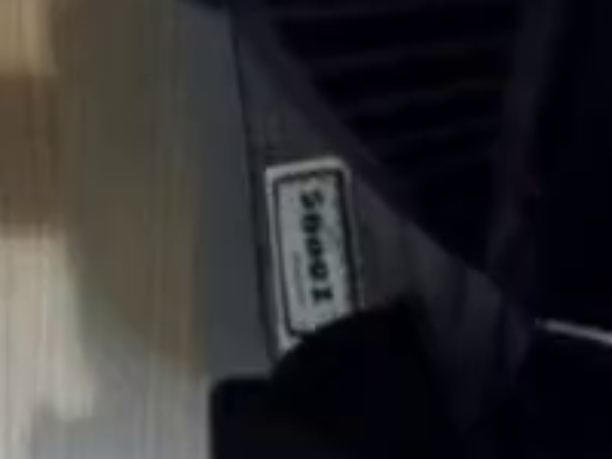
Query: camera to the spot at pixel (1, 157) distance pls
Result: 10 inches.
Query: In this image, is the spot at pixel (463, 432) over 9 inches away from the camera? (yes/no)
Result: No.
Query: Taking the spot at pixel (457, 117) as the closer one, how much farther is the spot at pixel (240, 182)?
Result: 5 inches.
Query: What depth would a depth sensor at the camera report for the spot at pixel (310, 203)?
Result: 8 inches.
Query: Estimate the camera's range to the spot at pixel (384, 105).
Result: 6 inches.
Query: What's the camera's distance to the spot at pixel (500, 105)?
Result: 5 inches.
